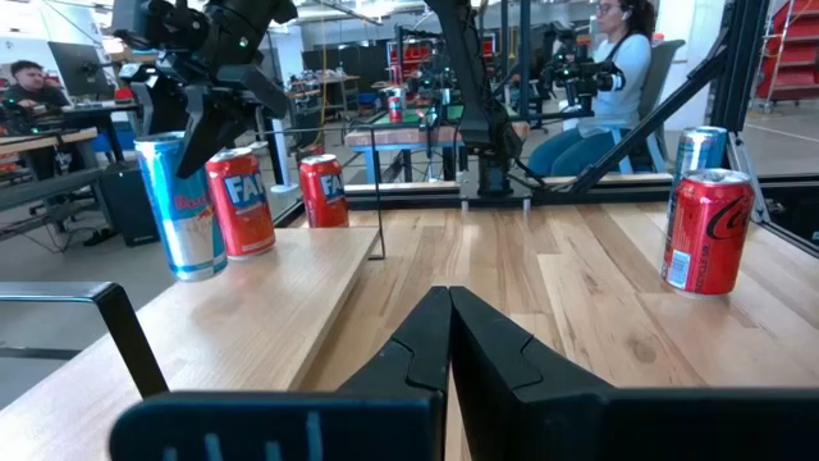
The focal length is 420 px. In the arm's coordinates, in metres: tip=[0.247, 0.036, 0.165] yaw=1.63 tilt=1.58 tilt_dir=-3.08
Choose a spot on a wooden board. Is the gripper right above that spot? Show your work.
Wooden board: pixel (256, 307)
Where the gripper would land: below the picture
Error right in the picture ≈ -0.169 m
Error up in the picture ≈ 0.244 m
Picture right, in the arm's axes = (cos(yaw), sin(yaw)) = (cos(1.63), sin(1.63)) = (-0.059, 0.998)
Picture up, in the arm's axes = (-sin(yaw), cos(yaw)) = (-0.998, -0.059)
Move = error right × picture right + error up × picture up = -0.169 × (-0.059, 0.998) + 0.244 × (-0.998, -0.059) = (-0.234, -0.183) m
New position = tip + move = (0.247, 0.036) + (-0.234, -0.183) = (0.013, -0.147) m
Distance to move = √((-0.234)² + (-0.183)²) = 0.297 m
Lined up (within 0.02 m)? 0.297 ≥ 0.02, so no
